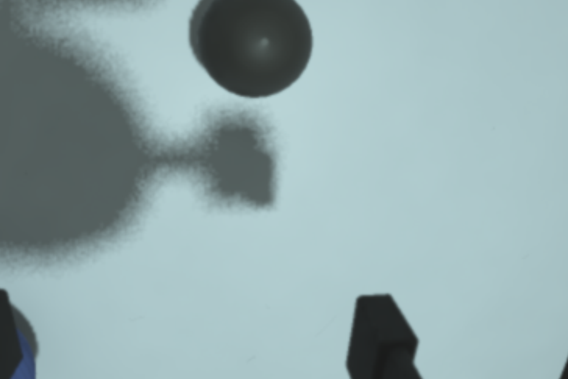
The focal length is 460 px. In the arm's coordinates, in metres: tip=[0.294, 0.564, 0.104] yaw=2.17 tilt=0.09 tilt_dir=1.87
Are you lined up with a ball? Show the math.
Ball: pixel (255, 41)
Spot straight below the gripper: (179, 193)
Error right in the picture ≈ 0.024 m
Error up in the picture ≈ 0.062 m
Picture right, in the arm's axes = (cos(yaw), sin(yaw)) = (cos(2.17), sin(2.17)) = (-0.564, 0.826)
Picture up, in the arm's axes = (-sin(yaw), cos(yaw)) = (-0.826, -0.564)
Move = error right × picture right + error up × picture up = 0.024 × (-0.564, 0.826) + 0.062 × (-0.826, -0.564) = (-0.065, -0.015) m
Target = tip + move = (0.294, 0.564) + (-0.065, -0.015) = (0.229, 0.549) m
Distance to move = √((-0.065)² + (-0.015)²) = 0.067 m
Lined up (within 0.02 m)? 0.067 ≥ 0.02, so no
